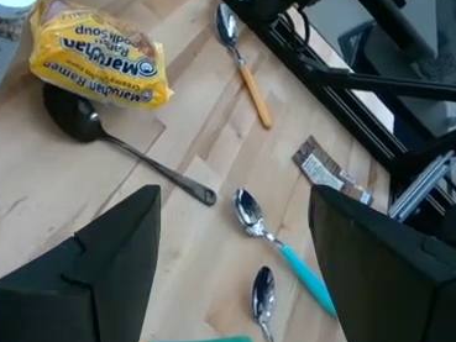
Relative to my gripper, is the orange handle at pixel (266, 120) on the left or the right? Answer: right
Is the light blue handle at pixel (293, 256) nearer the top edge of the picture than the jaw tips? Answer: no
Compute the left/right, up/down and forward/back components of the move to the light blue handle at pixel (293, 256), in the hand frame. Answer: right by 8.9 centimeters, down by 22.5 centimeters, forward by 27.1 centimeters
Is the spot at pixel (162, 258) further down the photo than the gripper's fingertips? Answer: yes
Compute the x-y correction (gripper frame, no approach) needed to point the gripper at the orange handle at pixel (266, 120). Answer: right by 7.4 centimeters, down by 11.5 centimeters
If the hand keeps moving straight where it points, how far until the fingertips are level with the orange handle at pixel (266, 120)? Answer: 41.4 centimeters
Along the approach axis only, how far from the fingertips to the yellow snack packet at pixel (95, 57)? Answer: 24.7 centimeters
